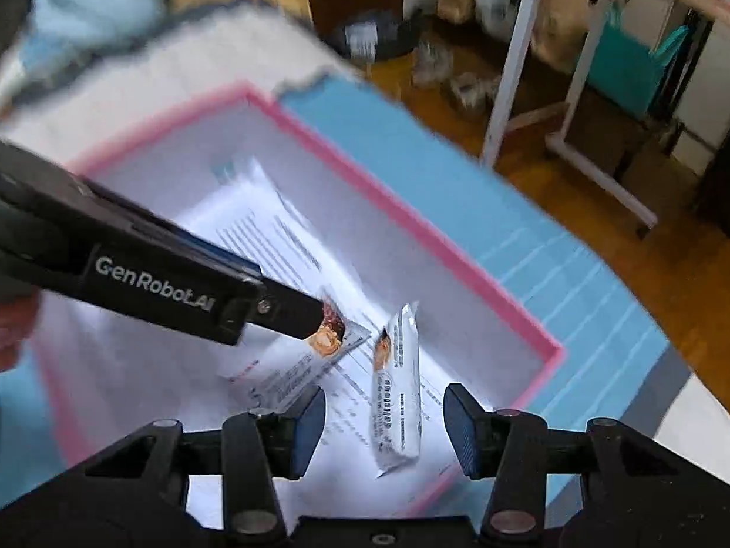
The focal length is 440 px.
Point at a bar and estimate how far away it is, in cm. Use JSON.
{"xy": [397, 394], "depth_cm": 25.2}
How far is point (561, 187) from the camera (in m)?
1.066
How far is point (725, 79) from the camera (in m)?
0.887
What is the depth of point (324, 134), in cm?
44.3
